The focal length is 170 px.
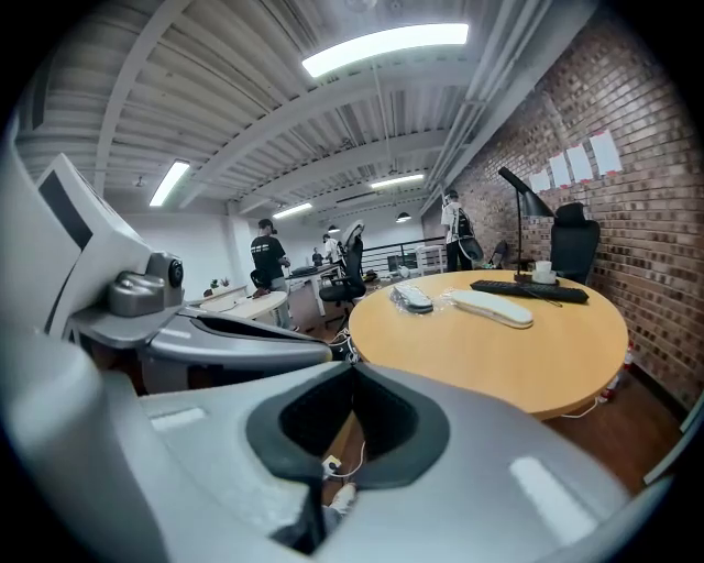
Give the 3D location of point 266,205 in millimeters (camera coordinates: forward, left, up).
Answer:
(4513, 2705, 2357)

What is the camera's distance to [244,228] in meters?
4.068

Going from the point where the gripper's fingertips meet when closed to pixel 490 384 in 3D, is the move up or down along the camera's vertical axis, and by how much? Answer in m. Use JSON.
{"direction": "down", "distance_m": 0.116}

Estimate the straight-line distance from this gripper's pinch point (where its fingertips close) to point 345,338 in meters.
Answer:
1.615

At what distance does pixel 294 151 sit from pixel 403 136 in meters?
2.077

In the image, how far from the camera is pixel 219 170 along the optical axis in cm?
191.1

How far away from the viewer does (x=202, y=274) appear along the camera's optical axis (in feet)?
10.019

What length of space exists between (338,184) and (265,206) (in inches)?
93.00

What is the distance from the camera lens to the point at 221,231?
3589 mm

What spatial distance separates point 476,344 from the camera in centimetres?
30.5

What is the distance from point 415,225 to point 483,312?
555.3 cm

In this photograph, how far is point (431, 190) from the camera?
490.9 cm

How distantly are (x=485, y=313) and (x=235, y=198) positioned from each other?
17.523ft

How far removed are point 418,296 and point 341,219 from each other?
5704 mm

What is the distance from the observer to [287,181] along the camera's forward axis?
329.2 centimetres

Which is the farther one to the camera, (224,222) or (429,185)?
(429,185)

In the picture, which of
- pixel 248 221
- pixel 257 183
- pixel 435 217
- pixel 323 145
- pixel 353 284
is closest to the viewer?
pixel 353 284

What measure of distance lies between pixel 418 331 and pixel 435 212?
570.0cm

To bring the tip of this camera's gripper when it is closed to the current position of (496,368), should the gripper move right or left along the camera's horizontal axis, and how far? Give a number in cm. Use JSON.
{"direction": "right", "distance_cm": 26.3}

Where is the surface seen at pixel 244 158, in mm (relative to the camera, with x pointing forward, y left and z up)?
(2272, 1985, 2220)

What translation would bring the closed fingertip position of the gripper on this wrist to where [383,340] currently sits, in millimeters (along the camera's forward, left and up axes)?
(310, -82, -101)

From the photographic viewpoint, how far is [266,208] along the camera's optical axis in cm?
474.9

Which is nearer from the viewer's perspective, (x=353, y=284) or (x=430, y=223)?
(x=353, y=284)

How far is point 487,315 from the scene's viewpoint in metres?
0.387

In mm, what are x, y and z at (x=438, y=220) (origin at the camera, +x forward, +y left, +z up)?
(4934, -2747, 2001)

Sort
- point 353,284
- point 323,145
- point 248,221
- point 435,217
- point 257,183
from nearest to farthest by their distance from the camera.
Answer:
point 353,284
point 323,145
point 257,183
point 248,221
point 435,217

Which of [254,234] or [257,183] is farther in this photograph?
[254,234]
